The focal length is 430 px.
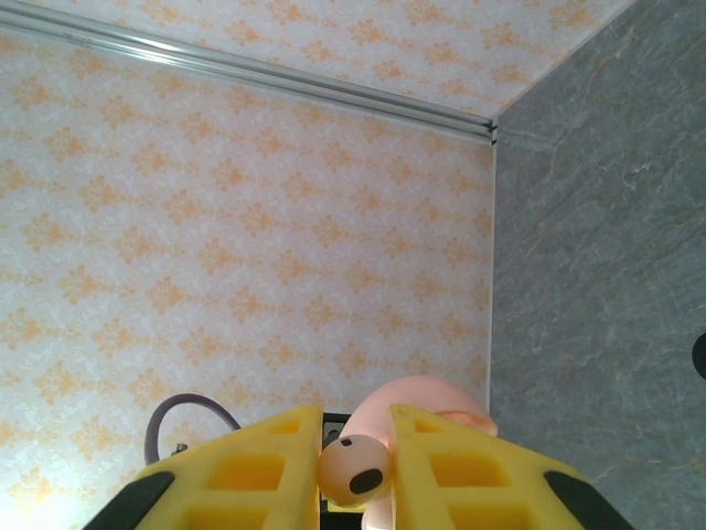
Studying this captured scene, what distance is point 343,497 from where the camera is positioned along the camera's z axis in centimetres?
8.5

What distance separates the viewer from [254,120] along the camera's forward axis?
2.509 ft

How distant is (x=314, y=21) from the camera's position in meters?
0.653

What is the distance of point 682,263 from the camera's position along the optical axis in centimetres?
41.8

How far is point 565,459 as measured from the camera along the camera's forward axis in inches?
20.79

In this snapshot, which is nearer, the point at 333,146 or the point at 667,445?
the point at 667,445

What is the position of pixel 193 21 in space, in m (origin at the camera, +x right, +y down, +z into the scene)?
(-0.260, -0.380, 0.678)

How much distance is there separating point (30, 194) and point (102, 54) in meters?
0.262

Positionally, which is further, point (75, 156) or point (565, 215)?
point (75, 156)

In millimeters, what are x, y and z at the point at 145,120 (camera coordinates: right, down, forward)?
(-355, -234, 715)

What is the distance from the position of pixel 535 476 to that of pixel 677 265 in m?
0.463

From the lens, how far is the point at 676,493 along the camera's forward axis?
1.294ft

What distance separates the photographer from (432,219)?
825 millimetres

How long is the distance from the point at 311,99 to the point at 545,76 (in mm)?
400

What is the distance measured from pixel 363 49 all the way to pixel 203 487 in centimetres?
74.6

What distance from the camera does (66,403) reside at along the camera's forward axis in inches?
24.35

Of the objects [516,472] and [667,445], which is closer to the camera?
[516,472]
